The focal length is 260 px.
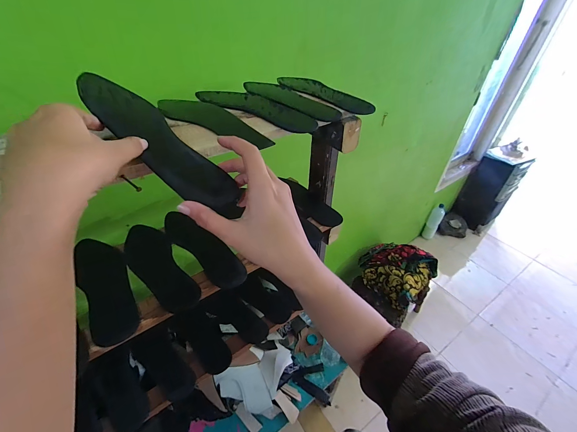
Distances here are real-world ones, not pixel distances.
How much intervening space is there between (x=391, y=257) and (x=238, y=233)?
4.493 ft

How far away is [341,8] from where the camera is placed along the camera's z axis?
31.83 inches

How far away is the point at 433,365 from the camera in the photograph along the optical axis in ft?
0.944

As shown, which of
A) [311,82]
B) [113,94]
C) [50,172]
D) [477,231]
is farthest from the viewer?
[477,231]

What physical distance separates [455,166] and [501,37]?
1.061 metres

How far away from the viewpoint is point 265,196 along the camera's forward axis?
0.226m

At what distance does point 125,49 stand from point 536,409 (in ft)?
7.410

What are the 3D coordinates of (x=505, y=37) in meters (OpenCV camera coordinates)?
(0.989, -0.815, 1.182)

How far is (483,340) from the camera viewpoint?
1.497 metres

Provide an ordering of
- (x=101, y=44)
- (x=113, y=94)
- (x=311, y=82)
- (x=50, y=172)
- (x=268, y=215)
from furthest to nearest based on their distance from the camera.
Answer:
(x=101, y=44) > (x=311, y=82) > (x=113, y=94) > (x=268, y=215) > (x=50, y=172)

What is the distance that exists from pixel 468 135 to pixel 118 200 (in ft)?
8.010

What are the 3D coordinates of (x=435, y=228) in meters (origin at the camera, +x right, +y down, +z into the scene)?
(1.190, 0.104, 2.095)

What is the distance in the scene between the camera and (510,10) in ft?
3.585

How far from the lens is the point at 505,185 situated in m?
2.136

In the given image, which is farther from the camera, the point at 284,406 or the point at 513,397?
the point at 513,397

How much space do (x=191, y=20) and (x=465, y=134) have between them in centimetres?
221.9

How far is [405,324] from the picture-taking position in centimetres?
149.6

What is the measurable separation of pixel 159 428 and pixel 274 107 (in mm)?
799

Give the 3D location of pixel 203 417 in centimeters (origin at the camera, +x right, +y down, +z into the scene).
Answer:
(-21.8, 52.0, 66.7)

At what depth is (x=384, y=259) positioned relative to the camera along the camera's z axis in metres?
1.432

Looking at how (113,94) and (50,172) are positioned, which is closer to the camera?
(50,172)

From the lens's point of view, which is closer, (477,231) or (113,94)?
(113,94)

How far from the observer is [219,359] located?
54.1cm
